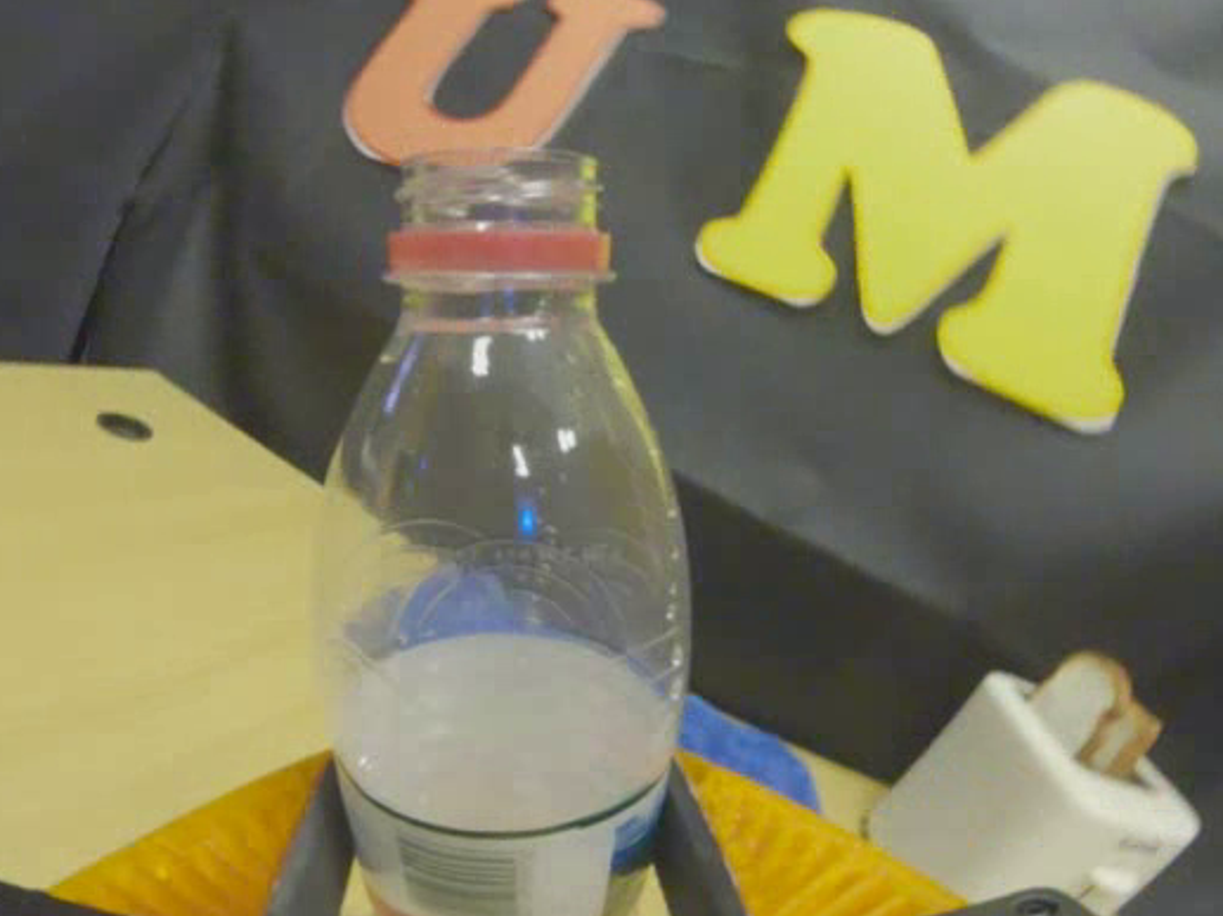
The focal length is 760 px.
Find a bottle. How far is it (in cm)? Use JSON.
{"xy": [497, 550], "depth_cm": 9.2}
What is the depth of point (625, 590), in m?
0.10
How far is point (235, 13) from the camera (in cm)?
91.8
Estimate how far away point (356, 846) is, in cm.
11.5
